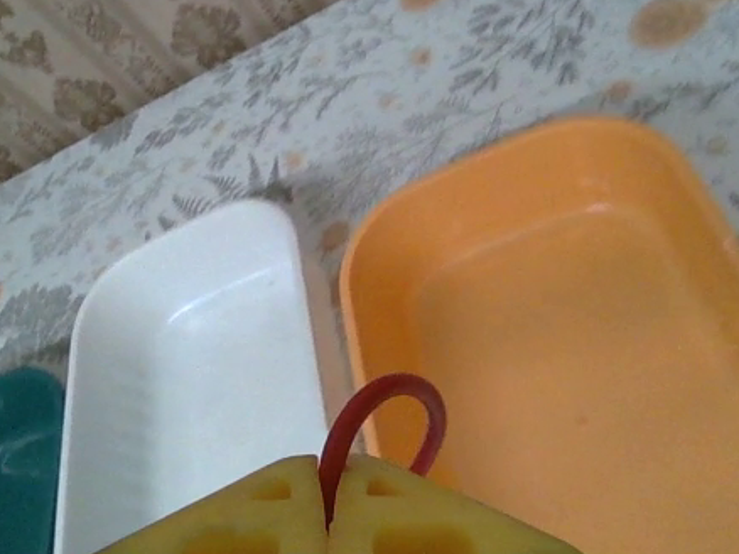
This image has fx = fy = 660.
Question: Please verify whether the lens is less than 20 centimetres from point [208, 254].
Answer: nope

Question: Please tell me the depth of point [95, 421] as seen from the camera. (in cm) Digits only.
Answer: 37.9

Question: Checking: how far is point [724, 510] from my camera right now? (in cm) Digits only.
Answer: 27.9

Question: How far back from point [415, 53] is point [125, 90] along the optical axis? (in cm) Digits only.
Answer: 12.5

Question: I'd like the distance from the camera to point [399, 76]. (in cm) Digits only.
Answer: 46.8

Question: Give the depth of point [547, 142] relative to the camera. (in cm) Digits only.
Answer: 32.1

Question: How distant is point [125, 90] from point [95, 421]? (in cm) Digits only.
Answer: 34.5

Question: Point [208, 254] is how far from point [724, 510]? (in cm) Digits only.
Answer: 31.0

